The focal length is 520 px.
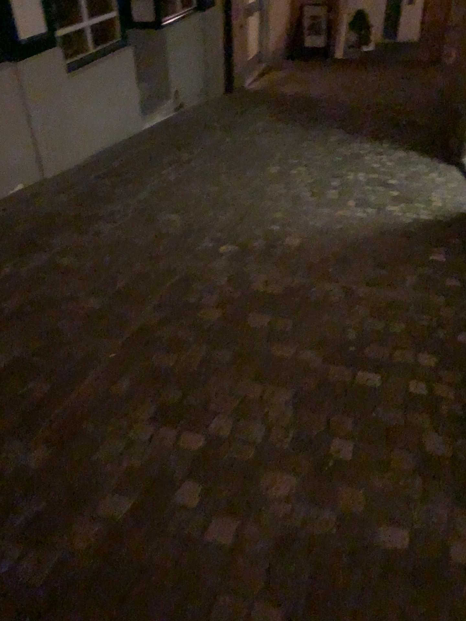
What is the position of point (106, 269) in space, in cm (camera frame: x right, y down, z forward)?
(-65, -18, 267)

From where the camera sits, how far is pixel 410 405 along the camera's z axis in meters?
1.82

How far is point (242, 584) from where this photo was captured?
126 centimetres

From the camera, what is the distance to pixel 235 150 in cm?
475

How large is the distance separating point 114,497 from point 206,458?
0.30 m

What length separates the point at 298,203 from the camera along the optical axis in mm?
3631

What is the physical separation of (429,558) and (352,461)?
1.15ft

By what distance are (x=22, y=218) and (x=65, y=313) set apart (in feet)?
4.00

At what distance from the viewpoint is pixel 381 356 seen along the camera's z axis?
2.08 meters

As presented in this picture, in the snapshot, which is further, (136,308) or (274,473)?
(136,308)

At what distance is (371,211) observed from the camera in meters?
3.57

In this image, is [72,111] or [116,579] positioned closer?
[116,579]

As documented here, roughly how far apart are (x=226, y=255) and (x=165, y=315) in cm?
70

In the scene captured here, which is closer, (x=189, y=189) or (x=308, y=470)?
(x=308, y=470)

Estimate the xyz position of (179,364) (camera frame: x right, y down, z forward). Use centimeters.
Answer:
(-20, 23, 201)

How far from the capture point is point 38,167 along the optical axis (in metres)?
3.63

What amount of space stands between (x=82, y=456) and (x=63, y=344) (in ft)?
2.05

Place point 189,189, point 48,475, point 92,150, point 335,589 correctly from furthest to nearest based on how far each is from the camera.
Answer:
point 92,150
point 189,189
point 48,475
point 335,589

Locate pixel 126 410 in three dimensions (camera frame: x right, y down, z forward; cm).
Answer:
(-37, 37, 178)

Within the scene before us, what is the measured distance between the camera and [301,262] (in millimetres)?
2818

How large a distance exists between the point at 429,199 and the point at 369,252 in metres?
1.21

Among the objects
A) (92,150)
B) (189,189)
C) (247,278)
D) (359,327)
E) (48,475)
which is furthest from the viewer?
(92,150)

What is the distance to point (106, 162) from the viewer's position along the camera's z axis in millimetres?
4277
